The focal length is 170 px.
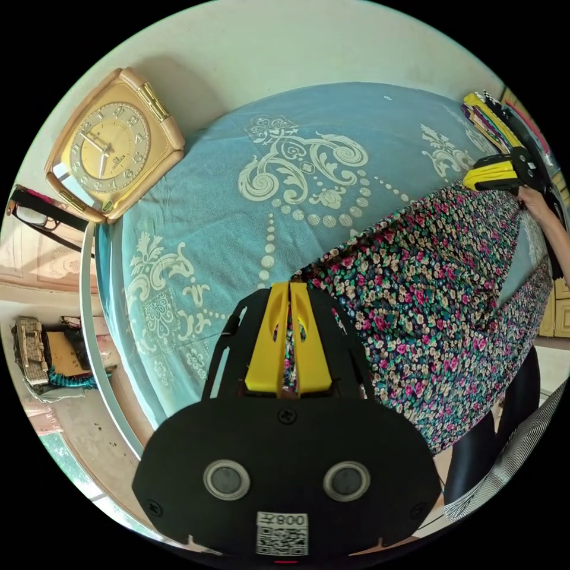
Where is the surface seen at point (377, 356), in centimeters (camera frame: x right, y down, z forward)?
(20.0, 14.7, 32.2)

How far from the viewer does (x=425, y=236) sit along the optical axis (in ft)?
1.052

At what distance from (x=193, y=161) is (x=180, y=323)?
23.24 inches

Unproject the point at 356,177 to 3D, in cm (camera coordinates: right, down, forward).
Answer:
(19.0, -31.1, 37.6)

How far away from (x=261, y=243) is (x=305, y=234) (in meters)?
0.111

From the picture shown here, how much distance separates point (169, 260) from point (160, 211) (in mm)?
219

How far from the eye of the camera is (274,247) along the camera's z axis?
0.399 metres

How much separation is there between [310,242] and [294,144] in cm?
35.4

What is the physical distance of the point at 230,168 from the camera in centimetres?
44.3

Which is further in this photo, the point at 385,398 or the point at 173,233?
the point at 173,233

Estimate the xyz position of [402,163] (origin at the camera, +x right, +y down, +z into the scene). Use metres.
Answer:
(0.358, -0.395, 0.355)

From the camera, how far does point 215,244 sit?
0.424m

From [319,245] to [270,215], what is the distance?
0.494 ft

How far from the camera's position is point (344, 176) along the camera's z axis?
38.3 centimetres

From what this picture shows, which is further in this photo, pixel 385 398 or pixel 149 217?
pixel 149 217

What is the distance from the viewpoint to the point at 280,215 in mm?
406

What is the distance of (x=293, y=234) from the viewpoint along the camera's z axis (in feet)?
1.302

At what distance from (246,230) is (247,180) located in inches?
6.83

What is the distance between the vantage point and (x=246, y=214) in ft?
1.375

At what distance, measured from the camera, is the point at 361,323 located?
0.327m
